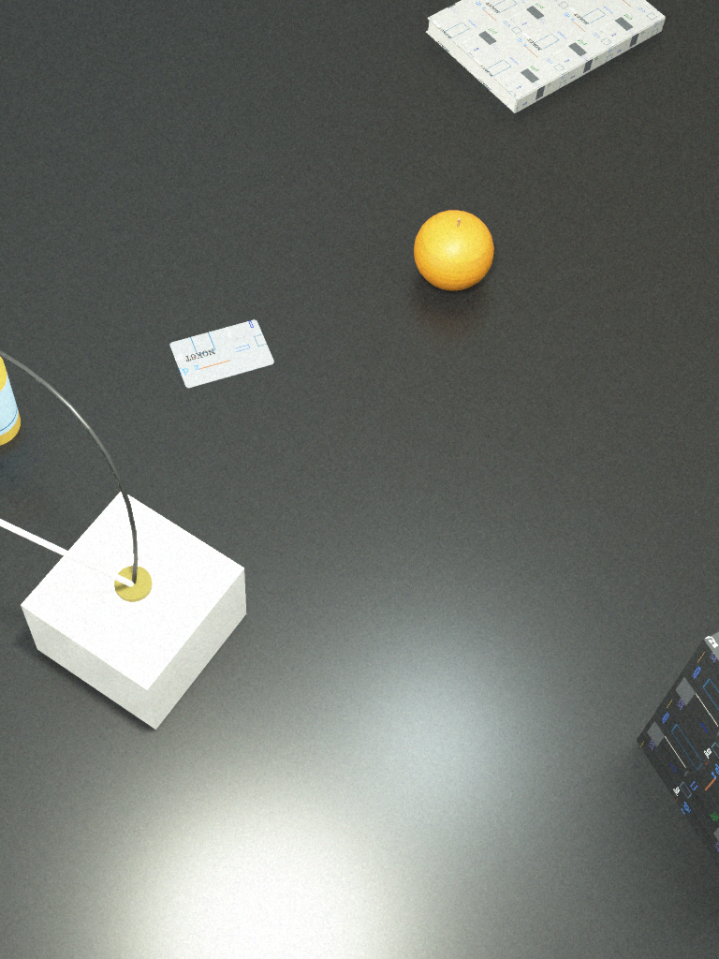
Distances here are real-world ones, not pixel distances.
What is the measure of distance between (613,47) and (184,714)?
86.9cm

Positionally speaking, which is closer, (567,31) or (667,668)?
(667,668)

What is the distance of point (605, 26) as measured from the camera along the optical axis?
1.51 m

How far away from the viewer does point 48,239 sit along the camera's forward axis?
1.35m

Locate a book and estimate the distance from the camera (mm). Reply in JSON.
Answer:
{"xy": [539, 40], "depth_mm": 1496}

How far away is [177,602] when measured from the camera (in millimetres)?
1064

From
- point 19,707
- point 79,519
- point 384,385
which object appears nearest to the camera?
point 19,707

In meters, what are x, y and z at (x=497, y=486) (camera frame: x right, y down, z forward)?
(0.123, 0.006, 1.235)

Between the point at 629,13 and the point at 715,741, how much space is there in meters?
0.88

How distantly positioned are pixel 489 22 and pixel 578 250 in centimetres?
30.8

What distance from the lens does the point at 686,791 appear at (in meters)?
1.07

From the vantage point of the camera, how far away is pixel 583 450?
4.129 ft

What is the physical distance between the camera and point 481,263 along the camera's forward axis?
129.8 centimetres

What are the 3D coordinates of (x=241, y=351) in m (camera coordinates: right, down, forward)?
(-0.111, -0.120, 1.293)

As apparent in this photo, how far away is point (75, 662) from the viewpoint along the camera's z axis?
109.2 centimetres

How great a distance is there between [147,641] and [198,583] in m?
0.06

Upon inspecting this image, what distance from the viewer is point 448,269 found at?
129.3 centimetres

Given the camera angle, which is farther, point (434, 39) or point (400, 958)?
point (434, 39)
